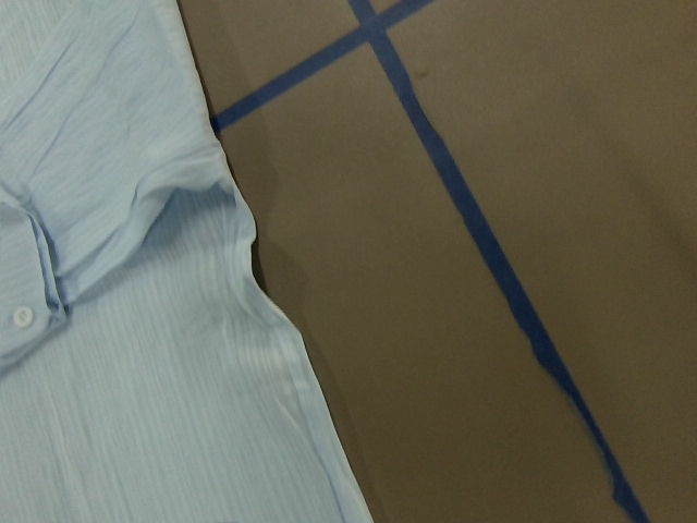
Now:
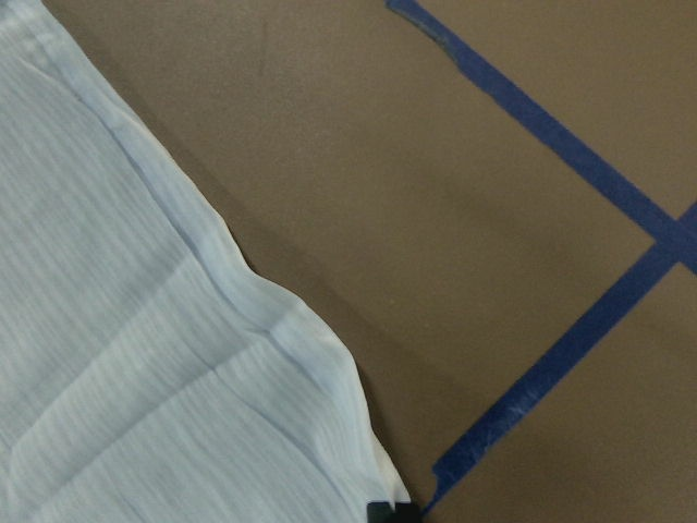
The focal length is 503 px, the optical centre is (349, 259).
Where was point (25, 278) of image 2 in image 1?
out of view
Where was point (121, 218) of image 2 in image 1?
out of view
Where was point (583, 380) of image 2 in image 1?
out of view
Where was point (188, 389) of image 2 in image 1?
out of view
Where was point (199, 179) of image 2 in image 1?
out of view
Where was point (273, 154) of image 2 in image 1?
out of view
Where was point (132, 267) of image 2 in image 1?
out of view
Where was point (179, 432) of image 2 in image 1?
out of view
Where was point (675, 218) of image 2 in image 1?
out of view
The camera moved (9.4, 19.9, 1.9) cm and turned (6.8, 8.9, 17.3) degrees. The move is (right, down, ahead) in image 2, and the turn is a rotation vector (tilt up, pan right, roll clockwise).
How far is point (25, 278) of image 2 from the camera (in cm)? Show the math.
Same point in image 1: out of view, so can't triangulate
Depth by eye ≈ 21.1 cm
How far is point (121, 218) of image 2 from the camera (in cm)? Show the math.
Same point in image 1: out of view, so can't triangulate
Depth by eye ≈ 20.8 cm
